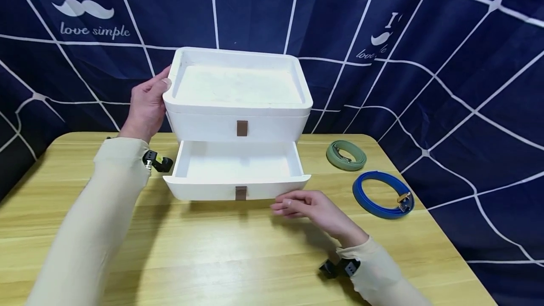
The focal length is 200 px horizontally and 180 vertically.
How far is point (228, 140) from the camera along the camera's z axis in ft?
1.351

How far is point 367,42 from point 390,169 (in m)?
0.418

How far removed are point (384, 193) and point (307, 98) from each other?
0.398 m

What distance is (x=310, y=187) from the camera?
1.852 ft

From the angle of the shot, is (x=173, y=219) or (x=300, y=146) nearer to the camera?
(x=173, y=219)

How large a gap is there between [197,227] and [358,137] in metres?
0.625

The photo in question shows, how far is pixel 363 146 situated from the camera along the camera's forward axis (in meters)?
0.699

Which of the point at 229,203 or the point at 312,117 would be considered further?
the point at 312,117

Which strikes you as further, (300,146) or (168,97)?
(300,146)

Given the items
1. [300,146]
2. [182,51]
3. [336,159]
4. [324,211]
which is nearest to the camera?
[324,211]

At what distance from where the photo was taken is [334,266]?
13.84 inches

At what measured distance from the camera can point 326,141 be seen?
691 mm

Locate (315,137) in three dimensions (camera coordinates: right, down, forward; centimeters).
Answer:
(17.5, -6.0, 69.8)

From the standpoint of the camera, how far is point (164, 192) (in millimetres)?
476

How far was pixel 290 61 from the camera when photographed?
0.475 m

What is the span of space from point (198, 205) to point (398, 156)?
616 mm

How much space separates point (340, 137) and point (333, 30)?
0.393 metres

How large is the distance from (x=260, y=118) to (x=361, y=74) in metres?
0.356

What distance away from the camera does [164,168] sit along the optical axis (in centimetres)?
37.9

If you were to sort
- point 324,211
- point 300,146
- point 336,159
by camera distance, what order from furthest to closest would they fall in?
point 300,146
point 336,159
point 324,211

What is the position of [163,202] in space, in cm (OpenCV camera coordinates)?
(-23.6, 13.0, 45.8)

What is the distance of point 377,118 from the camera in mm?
668

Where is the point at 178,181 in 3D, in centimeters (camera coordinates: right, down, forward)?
(-15.6, 5.8, 35.4)
